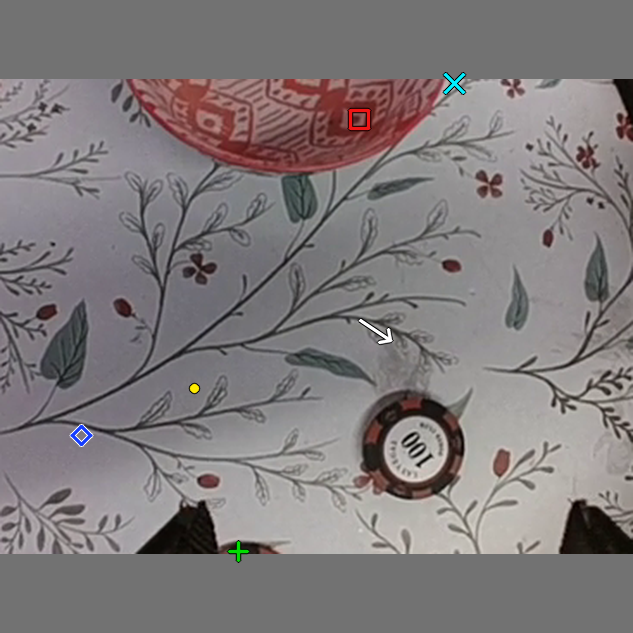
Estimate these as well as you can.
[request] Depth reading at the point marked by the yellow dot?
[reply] about 21.7cm
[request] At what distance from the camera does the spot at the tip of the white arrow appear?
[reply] about 23.0cm
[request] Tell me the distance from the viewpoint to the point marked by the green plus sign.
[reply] about 21.0cm
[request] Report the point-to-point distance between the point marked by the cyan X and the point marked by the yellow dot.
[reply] about 17.5cm
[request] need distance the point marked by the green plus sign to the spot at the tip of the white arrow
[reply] about 10.1cm
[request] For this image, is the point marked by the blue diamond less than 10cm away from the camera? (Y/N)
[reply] N
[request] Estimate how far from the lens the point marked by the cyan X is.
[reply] about 24.9cm
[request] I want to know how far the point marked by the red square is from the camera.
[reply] about 21.8cm
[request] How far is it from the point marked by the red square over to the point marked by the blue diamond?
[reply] about 16.1cm
